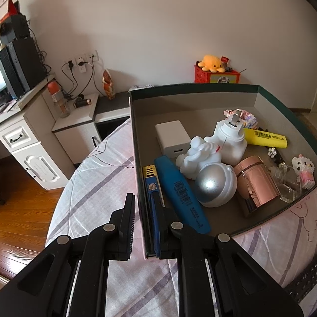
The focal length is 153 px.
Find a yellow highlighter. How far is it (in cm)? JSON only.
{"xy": [265, 139], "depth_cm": 16.4}
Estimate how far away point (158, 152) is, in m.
0.202
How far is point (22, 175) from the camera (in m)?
1.232
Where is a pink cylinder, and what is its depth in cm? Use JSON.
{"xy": [255, 184], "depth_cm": 11.3}
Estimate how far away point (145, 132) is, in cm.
23.3
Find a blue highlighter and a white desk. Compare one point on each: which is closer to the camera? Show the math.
Blue highlighter: pixel (181, 193), depth ≈ 14.3 cm
White desk: pixel (20, 134), depth ≈ 64.7 cm
Depths: 14.3 < 64.7
Closer: blue highlighter
